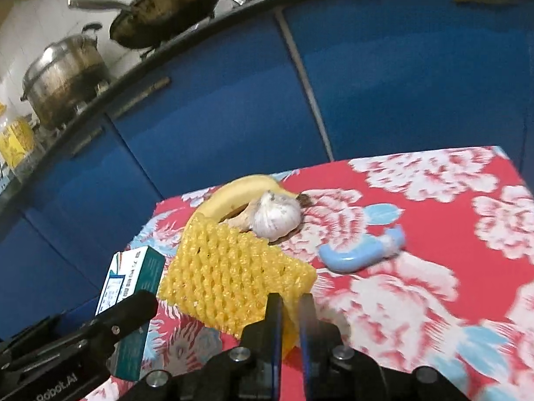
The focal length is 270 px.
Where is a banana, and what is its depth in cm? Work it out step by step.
Location: (239, 192)
Edges: (196, 209), (279, 184)
Size in pixels = sqrt((279 - 196)^2 + (209 - 184)^2) = 87 px
Physical size ≈ 10.8 cm
Distance = focal length * physical size / size in pixels = 270 * 10.8 / 87 = 33.5 cm
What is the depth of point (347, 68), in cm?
37.3
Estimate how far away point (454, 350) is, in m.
0.142
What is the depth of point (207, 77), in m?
0.387
